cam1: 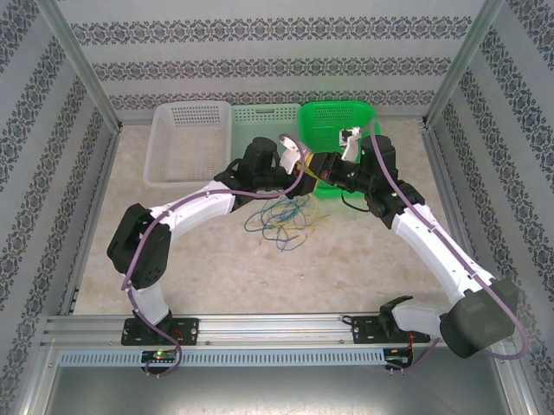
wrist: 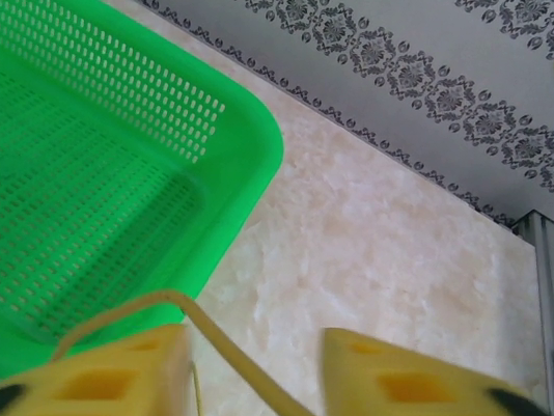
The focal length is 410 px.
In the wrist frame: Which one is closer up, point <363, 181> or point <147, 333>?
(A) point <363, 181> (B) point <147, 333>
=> B
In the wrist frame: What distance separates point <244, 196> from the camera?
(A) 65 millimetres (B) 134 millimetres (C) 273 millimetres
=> C
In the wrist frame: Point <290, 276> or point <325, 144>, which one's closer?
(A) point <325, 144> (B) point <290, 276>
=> B
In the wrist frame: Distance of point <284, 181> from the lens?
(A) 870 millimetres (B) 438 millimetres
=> B
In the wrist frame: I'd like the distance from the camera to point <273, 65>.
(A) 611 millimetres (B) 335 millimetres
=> A
